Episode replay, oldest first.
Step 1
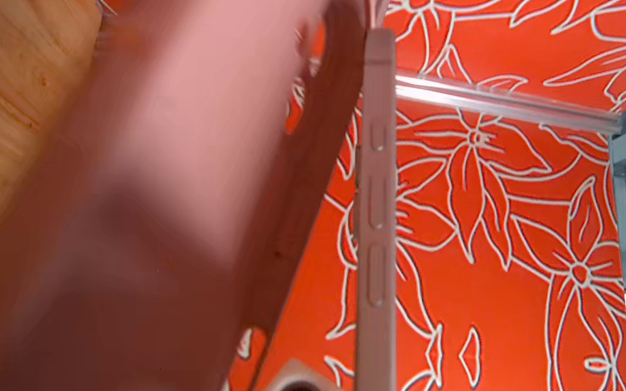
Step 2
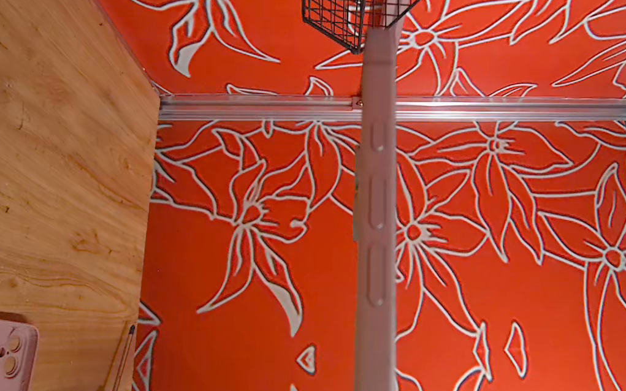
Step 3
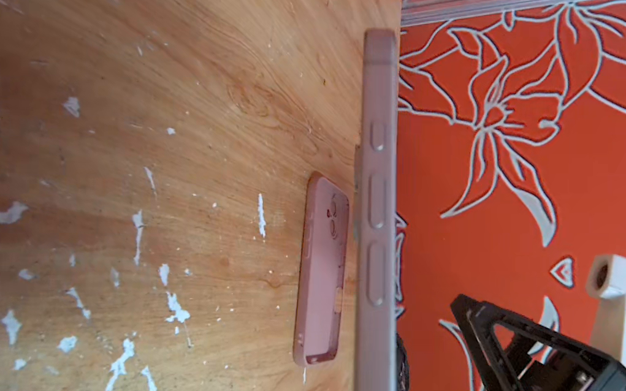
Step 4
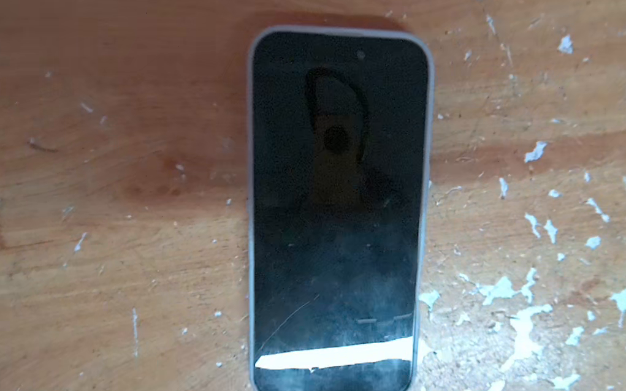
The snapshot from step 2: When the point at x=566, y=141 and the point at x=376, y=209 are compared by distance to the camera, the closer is the point at x=376, y=209.
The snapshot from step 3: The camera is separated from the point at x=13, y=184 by 6.1in.
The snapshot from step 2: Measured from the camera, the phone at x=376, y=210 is 3.2in away.
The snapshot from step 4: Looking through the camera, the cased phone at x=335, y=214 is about 6.8in away.
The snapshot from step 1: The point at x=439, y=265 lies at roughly 26.8in from the camera.
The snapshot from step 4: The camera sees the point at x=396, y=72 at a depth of 6.5in.
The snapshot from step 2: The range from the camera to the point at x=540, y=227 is 29.3in.
